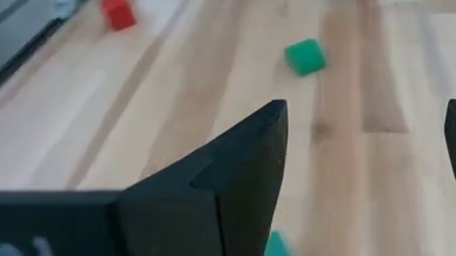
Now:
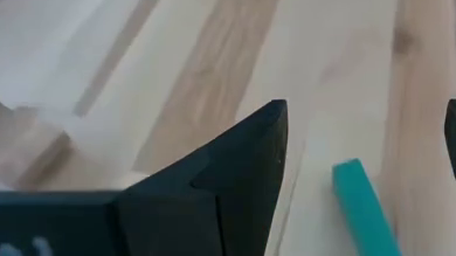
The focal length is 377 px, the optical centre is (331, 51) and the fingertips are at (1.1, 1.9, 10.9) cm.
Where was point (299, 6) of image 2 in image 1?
[236, 110]
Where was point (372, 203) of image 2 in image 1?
out of view
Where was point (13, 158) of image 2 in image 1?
out of view
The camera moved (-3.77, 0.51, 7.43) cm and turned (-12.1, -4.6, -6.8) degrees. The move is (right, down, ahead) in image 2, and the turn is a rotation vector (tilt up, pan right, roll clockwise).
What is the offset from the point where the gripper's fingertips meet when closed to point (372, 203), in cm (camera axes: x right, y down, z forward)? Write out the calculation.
Match in image 1: out of view, so can't triangulate
Depth by eye: about 17.1 cm
Right of the camera = (x - centre x) * depth / focal length = (372 - 331) * 17.1 / 377 = 1.9 cm
Down from the camera = (y - centre y) * depth / focal length = (203 - 51) * 17.1 / 377 = 6.9 cm
Offset = (right, down, depth) - fingertips = (1.9, 6.9, 17.1) - (1.1, 1.9, 10.9) = (0.8, 5.0, 6.2) cm
Between the fingers? no
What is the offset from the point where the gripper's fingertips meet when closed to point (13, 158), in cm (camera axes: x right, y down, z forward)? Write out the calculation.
Match in image 1: out of view, so can't triangulate
Depth by eye: about 18.0 cm
Right of the camera: about -15.5 cm
Down from the camera: about 5.2 cm
Offset = (right, down, depth) - fingertips = (-15.5, 5.2, 18.0) - (1.1, 1.9, 10.9) = (-16.6, 3.3, 7.1) cm
Between the fingers? no
